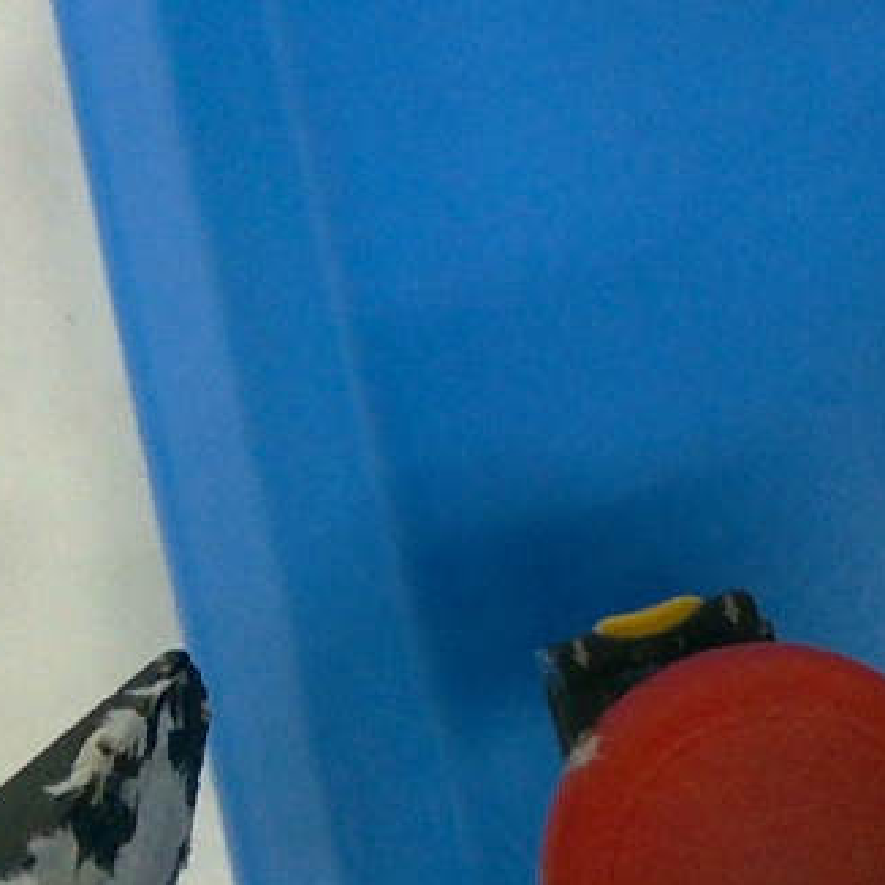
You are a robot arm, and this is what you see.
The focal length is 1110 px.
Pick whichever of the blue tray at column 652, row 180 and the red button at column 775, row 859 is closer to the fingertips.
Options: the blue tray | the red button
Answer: the red button
